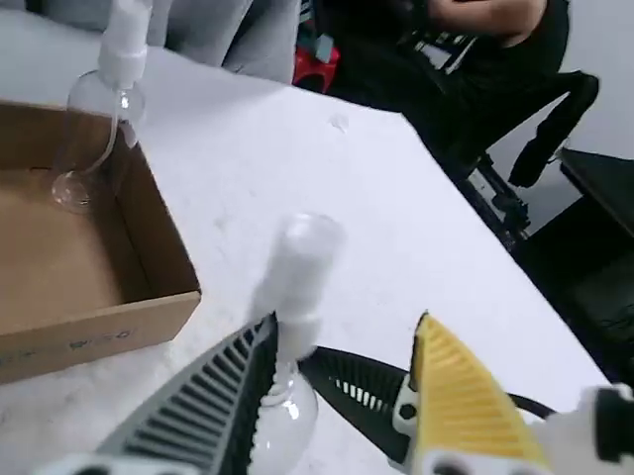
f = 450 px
the surface at (x=313, y=163)/the box located at (x=159, y=238) farther from lens:
The surface at (x=313, y=163)
range to the surface at (x=406, y=201):
20.9 inches
the surface at (x=406, y=201) distance from the box located at (x=159, y=238):
12.5 inches
point-to-point distance the surface at (x=329, y=124)–the surface at (x=313, y=163):
4.0 inches
the surface at (x=329, y=124) depth estimate:
22.5 inches
the surface at (x=263, y=42) / the surface at (x=213, y=364) distance:
21.2 inches
the surface at (x=589, y=87) depth (from camera):
47.0 inches
